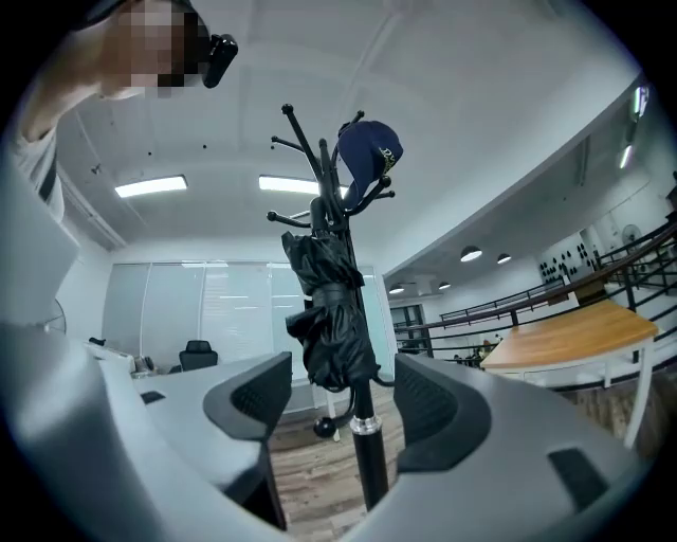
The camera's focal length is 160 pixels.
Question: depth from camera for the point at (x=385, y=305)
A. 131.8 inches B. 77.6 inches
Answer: A. 131.8 inches

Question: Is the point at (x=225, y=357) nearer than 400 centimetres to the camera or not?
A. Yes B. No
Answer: A. Yes

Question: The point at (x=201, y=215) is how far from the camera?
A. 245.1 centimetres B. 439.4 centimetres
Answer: A. 245.1 centimetres

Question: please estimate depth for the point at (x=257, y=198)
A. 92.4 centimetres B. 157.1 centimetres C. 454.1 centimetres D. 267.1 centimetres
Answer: D. 267.1 centimetres

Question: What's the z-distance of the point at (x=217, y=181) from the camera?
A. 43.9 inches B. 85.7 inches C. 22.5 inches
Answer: B. 85.7 inches

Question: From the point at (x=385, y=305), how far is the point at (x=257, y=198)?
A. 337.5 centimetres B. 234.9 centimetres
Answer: A. 337.5 centimetres

